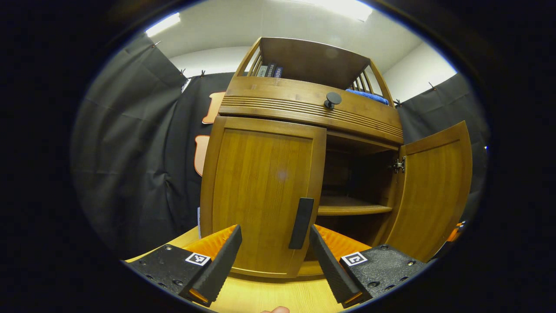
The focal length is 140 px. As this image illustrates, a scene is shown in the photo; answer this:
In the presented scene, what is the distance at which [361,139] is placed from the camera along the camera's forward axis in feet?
1.041

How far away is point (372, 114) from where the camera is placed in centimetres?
30.9

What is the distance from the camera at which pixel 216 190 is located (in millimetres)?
277

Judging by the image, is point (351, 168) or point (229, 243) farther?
point (351, 168)

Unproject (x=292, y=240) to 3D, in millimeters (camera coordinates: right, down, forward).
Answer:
(37, 220, 276)

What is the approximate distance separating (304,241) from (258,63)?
79.7 cm

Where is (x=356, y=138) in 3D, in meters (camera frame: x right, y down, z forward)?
(0.207, -0.060, 0.317)

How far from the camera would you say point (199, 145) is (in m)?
0.813

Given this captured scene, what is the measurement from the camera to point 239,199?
27.7cm

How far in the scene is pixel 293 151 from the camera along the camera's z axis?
11.61 inches

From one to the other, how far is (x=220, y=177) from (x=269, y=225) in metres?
0.164

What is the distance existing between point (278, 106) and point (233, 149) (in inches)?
5.80

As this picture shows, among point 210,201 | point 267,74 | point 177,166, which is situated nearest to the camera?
point 210,201

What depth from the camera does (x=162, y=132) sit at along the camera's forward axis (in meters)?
0.702

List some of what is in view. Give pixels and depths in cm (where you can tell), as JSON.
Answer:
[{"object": "round drawer knob", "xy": [332, 99], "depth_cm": 26.9}, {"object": "shoe cabinet", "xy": [304, 108], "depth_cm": 29.9}, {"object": "inner shelf", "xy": [352, 208]}]

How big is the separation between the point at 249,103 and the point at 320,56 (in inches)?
21.73

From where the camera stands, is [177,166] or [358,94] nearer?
[358,94]

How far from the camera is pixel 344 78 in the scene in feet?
1.932
